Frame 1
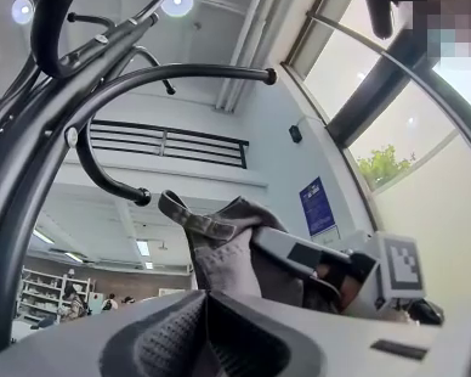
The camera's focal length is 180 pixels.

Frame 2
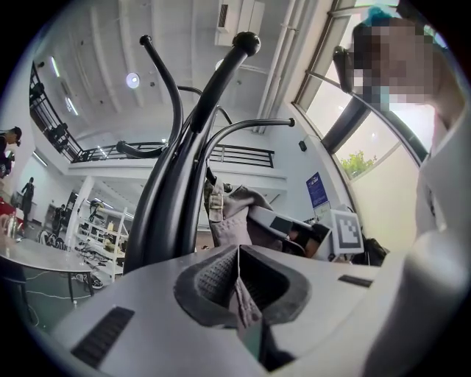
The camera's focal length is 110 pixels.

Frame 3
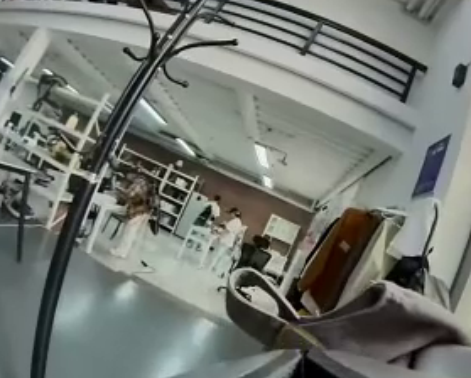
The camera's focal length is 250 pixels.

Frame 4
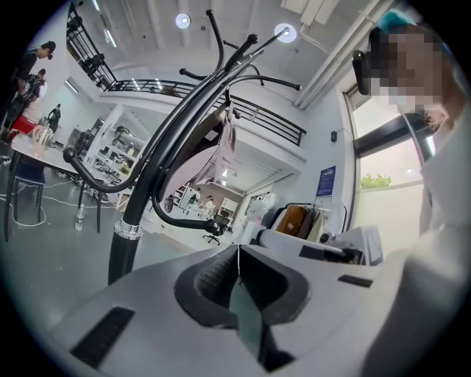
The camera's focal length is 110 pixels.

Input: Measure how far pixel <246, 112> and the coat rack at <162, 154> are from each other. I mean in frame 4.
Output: 3.00 m
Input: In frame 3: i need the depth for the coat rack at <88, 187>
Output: 0.72 m
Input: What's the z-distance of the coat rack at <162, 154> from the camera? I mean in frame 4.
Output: 0.17 m
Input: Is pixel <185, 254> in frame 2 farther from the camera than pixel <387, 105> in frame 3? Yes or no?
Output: No
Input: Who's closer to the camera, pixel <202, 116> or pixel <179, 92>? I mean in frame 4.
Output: Pixel <202, 116>
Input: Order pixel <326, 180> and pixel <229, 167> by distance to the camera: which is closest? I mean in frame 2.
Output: Pixel <326, 180>
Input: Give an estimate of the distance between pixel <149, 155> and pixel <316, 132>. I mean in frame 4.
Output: 2.98 m
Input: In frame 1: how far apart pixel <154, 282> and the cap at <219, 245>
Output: 5.18 m
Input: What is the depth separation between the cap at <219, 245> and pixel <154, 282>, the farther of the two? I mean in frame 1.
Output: 4.05 m
